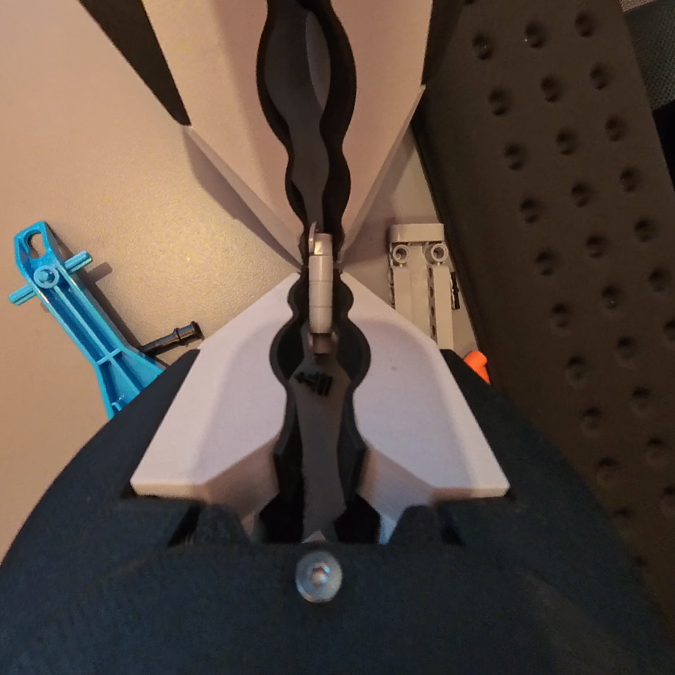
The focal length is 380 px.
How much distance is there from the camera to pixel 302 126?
149 mm

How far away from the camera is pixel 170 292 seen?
0.473 ft

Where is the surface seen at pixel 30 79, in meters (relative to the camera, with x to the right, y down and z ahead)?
(-0.114, -0.096, 0.129)

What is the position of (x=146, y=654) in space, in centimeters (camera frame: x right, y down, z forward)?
(-2.2, 3.5, 4.5)

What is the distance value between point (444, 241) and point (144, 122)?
129 millimetres

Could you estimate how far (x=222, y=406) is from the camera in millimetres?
78

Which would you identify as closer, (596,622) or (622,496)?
(596,622)

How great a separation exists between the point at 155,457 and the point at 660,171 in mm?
209

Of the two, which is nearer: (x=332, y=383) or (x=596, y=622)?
(x=596, y=622)

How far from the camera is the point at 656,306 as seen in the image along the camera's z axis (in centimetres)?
16.2

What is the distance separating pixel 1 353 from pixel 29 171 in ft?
0.22

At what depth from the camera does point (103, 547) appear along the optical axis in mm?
57

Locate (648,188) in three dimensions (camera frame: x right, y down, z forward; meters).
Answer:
(0.127, -0.062, 0.158)

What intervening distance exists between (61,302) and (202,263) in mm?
49

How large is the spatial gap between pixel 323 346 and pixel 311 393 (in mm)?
34

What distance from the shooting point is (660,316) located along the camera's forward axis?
163 millimetres

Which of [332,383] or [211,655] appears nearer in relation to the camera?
[211,655]

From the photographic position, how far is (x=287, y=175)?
0.10 metres

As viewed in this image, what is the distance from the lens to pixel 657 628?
5.2 centimetres

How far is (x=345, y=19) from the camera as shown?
0.08 metres

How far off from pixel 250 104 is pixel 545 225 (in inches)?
4.77
